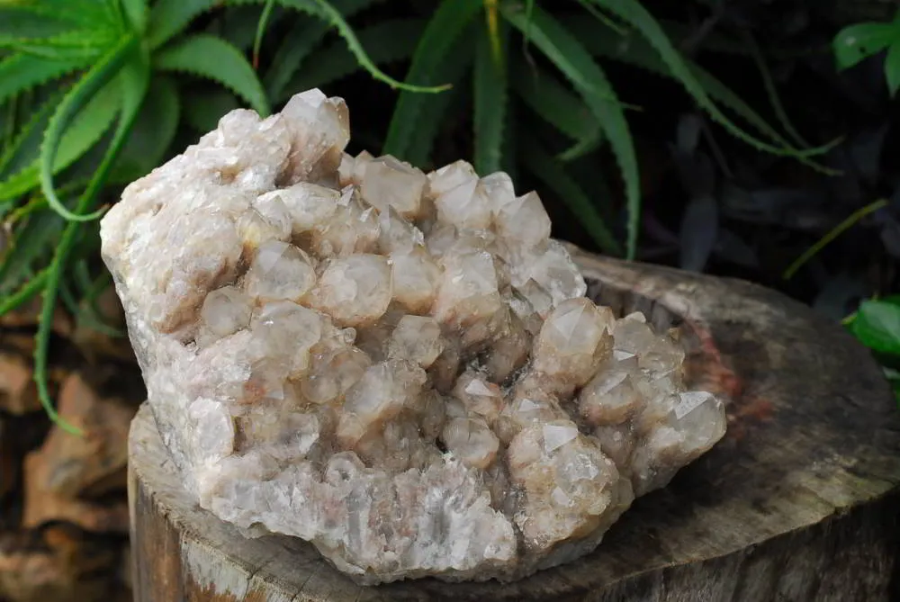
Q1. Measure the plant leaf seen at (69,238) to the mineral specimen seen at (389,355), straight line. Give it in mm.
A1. 257 millimetres.

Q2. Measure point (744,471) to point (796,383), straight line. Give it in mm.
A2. 55 millimetres.

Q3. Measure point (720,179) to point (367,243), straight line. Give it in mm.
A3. 333 millimetres.

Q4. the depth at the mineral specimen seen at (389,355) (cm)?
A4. 44.7 centimetres.

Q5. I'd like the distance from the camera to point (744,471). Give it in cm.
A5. 47.5 centimetres.

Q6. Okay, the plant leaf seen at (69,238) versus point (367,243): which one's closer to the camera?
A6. Point (367,243).

